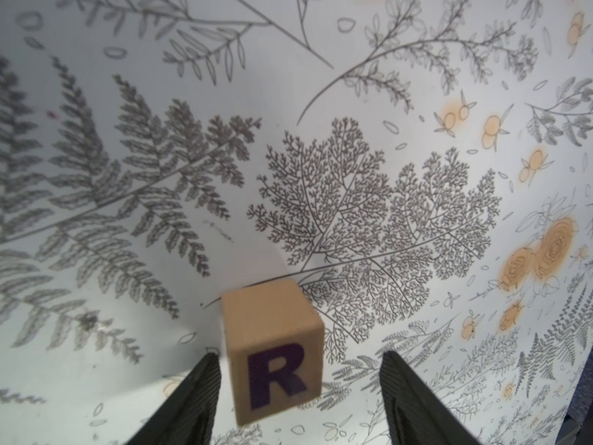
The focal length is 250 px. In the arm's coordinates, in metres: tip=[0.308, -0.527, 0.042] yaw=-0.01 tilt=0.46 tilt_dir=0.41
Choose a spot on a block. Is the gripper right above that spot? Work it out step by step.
Block: at (272, 320)
Where the gripper would land: (297, 362)
Gap right in the picture ≈ -0.010 m
Gap up in the picture ≈ 0.024 m
Picture right, in the arm's axes = (cos(yaw), sin(yaw)) = (cos(-0.01), sin(-0.01)) = (1.000, -0.010)
Picture up, in the arm's axes = (-sin(yaw), cos(yaw)) = (0.010, 1.000)
Move = gap right × picture right + gap up × picture up = -0.010 × (1.000, -0.010) + 0.024 × (0.010, 1.000) = (-0.010, 0.024) m
Goal = tip + move = (0.308, -0.527) + (-0.010, 0.024) = (0.298, -0.503) m
Length of the move = √((-0.010)² + 0.024²) = 0.026 m
Lined up (within 0.02 m)? 0.026 ≥ 0.02, so no
